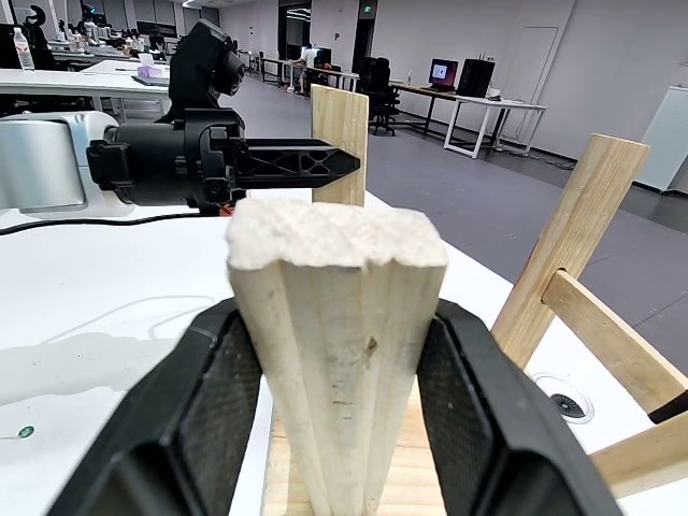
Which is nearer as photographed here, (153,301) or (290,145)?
(290,145)

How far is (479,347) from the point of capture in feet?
0.215

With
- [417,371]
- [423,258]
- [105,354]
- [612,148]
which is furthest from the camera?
[105,354]

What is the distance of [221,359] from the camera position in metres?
0.065

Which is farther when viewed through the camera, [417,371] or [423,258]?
[417,371]

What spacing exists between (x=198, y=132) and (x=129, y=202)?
0.063 meters

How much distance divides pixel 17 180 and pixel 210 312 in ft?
0.599

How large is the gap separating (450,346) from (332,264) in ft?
0.098

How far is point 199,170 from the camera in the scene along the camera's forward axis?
0.186 metres

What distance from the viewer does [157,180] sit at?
18.9cm

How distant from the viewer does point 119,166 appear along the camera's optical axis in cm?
17.9

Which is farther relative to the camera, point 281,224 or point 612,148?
point 612,148

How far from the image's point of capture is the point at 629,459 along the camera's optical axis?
164mm

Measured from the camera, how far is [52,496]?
20.1 cm

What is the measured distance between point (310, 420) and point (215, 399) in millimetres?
44

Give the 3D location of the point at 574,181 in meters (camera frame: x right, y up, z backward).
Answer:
(0.144, 0.059, -0.203)

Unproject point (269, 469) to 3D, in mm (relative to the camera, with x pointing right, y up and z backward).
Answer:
(-49, -129, -219)

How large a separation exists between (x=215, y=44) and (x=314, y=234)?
17.3 cm

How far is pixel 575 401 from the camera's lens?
0.315 metres

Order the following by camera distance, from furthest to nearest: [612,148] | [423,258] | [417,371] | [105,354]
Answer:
[105,354], [612,148], [417,371], [423,258]

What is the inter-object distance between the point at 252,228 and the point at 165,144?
0.498ft

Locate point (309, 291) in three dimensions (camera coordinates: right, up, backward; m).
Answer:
(-0.007, -0.003, -0.069)

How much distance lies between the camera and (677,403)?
0.158m
